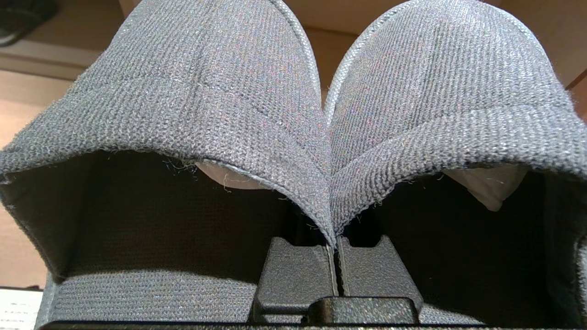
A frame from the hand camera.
From the camera's viewpoint, the closer of point 51,21 and point 568,58 is point 568,58.
Checking point 25,64 against point 27,261, the farther from the camera turns out to be point 25,64.
The distance between the lens and point 90,49 is 94.8 centimeters.
For point 33,32 versus point 326,22, closer to the camera is point 33,32.
Taking depth into account, point 90,49 and point 326,22 are 87.8 centimeters apart.
